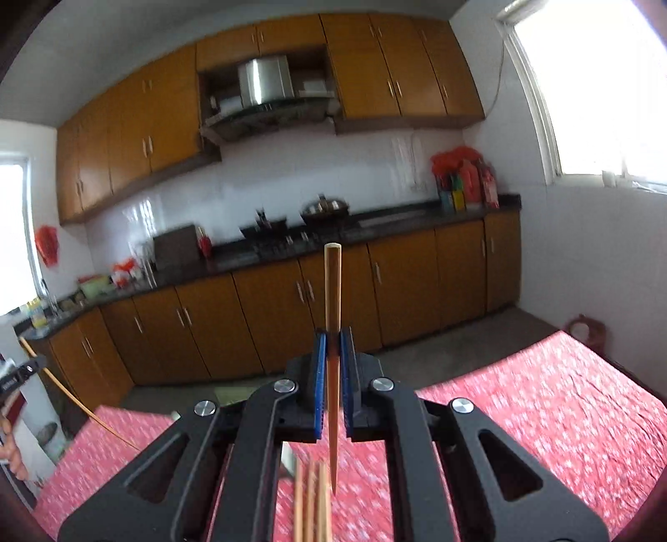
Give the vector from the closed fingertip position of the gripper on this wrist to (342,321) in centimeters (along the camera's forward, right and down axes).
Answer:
(136.1, 5.6, 26.0)

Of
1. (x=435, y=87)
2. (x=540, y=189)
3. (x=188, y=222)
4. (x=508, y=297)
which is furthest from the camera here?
(x=188, y=222)

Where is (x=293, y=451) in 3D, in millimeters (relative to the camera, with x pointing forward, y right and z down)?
(341, -65, 294)

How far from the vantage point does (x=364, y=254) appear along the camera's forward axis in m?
1.408

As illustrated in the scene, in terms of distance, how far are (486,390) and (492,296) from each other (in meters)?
1.483

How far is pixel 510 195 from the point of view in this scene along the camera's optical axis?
4.894ft

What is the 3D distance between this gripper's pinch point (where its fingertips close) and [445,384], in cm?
41.5

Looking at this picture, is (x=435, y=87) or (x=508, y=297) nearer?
(x=435, y=87)

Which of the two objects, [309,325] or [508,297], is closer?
[309,325]

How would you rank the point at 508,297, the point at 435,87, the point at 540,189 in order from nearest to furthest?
the point at 540,189 < the point at 435,87 < the point at 508,297

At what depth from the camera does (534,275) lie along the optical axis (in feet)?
4.718

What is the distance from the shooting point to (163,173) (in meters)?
1.429

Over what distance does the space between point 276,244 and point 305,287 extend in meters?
0.357

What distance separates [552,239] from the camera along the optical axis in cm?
120.0

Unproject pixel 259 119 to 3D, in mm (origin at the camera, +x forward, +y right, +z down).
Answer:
(1378, -463, -961)

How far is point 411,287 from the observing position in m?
1.489

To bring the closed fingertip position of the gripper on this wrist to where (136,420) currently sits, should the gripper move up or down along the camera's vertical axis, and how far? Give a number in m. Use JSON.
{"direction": "down", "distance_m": 0.319}

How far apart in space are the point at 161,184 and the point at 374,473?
2265mm

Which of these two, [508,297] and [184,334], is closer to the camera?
[184,334]

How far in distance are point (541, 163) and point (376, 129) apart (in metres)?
1.229

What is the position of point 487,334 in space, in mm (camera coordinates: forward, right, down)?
(1484, 1048, 429)

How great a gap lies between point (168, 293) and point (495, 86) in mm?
2619

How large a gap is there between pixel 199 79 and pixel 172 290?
1.428m

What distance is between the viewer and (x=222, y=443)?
0.202 feet

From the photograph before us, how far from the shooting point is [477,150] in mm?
1743

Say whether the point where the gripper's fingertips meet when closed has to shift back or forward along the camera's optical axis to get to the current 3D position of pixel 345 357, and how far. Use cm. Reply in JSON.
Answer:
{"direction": "back", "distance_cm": 3.3}

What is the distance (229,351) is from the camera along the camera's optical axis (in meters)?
1.453
